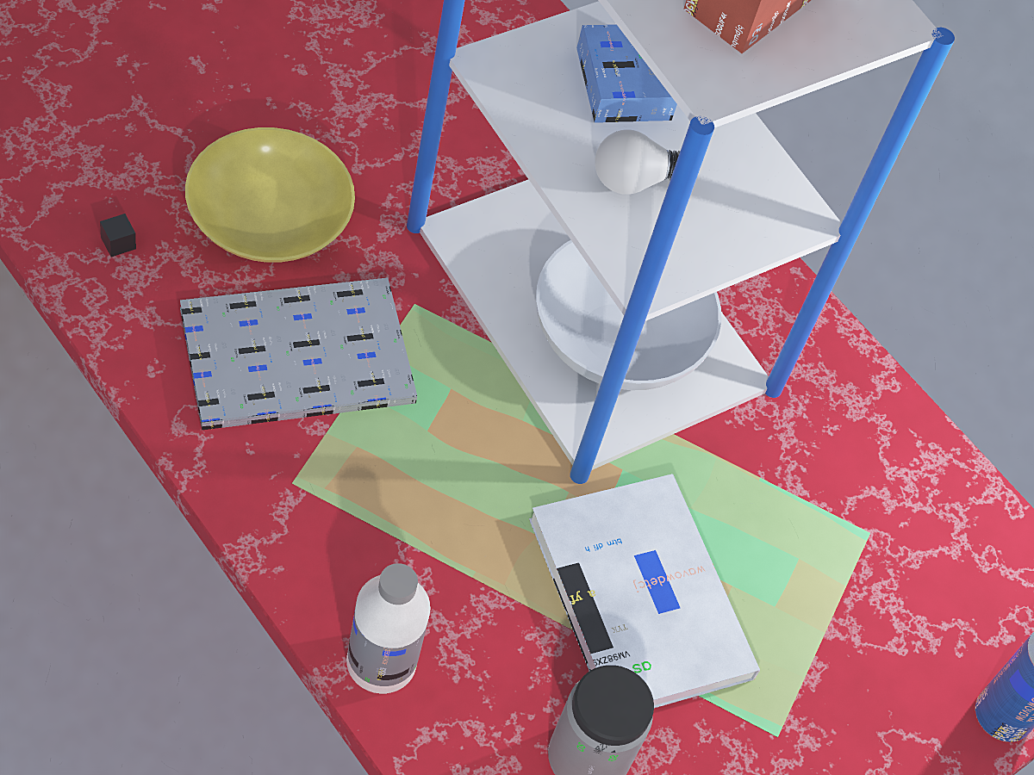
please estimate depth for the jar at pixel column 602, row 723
~4.9 feet.
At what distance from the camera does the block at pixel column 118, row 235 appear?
~5.9 feet.
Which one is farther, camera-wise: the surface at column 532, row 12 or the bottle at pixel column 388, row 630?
The surface at column 532, row 12.
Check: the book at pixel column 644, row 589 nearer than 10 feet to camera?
Yes.
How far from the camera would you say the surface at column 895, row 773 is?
~5.4 feet.
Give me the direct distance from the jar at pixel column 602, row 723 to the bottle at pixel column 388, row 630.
~0.6 feet.
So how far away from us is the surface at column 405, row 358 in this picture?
~5.9 feet.
